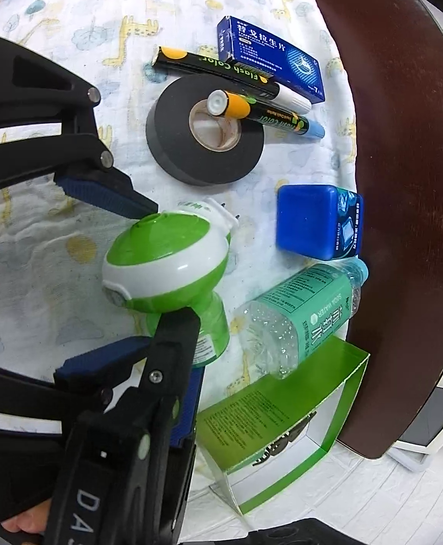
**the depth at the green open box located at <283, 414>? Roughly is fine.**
18cm

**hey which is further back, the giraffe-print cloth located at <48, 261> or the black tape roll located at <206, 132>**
the black tape roll

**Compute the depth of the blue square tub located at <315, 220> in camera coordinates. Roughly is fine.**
15cm

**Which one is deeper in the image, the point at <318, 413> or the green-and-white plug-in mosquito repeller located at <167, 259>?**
the point at <318, 413>

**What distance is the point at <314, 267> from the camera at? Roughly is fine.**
20cm

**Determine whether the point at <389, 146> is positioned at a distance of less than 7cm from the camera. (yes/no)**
no

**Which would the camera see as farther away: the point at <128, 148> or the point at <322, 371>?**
the point at <322, 371>

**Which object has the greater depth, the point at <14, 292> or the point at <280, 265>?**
the point at <280, 265>

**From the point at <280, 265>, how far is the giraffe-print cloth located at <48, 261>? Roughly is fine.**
17cm

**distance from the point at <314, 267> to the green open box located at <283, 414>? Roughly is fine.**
14cm

